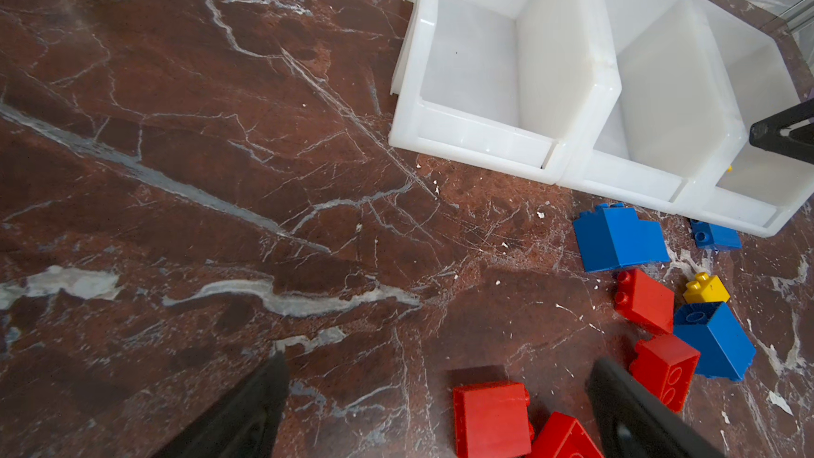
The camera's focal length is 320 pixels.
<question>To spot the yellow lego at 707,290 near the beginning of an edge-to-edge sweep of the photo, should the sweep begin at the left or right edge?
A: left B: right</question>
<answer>B</answer>
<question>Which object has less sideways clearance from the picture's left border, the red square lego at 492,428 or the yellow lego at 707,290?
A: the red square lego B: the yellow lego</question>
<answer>A</answer>
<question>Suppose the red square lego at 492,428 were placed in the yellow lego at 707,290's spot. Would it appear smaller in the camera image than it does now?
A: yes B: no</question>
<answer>A</answer>
